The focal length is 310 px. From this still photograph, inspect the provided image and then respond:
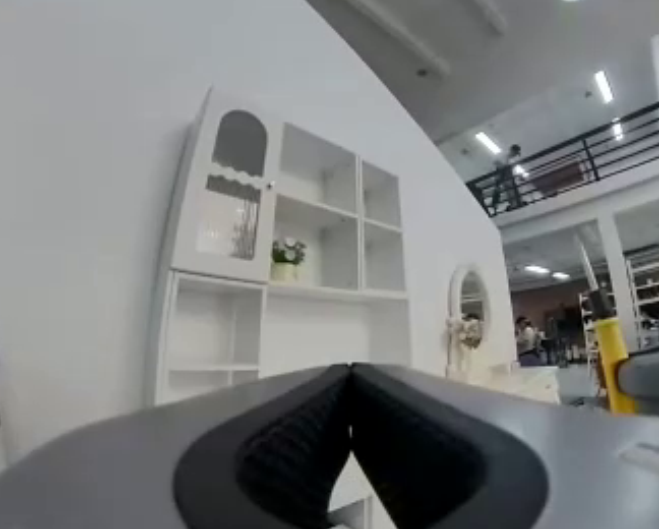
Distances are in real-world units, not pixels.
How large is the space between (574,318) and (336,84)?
25.963 feet

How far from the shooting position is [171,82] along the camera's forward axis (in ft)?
3.533

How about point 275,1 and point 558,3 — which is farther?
point 558,3

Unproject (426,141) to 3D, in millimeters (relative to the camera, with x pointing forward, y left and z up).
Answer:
(2311, -795, 1006)

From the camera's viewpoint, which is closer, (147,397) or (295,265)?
(147,397)

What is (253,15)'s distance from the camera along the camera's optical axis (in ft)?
4.598

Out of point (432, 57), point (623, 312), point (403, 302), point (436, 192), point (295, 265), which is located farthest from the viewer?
point (432, 57)

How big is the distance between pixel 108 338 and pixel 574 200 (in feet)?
17.228

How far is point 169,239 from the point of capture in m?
0.866

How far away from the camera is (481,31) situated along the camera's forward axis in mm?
4306

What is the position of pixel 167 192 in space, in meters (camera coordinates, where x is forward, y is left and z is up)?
(1.034, 0.592, 0.249)

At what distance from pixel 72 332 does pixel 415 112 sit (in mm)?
6153

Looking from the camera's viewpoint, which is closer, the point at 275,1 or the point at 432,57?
the point at 275,1

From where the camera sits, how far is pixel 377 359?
1.452 meters

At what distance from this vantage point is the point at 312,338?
1307mm

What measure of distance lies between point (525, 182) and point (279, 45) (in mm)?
4678

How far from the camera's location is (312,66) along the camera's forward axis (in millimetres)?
1625

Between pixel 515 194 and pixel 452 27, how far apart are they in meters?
3.315

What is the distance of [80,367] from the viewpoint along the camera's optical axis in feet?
2.585

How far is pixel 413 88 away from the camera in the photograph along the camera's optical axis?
17.342ft

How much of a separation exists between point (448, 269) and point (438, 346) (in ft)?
1.852

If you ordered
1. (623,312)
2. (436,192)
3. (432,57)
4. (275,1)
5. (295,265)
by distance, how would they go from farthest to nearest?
(432,57)
(623,312)
(436,192)
(275,1)
(295,265)

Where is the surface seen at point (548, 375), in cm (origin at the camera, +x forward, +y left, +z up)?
(183.0, -149.2, -82.2)
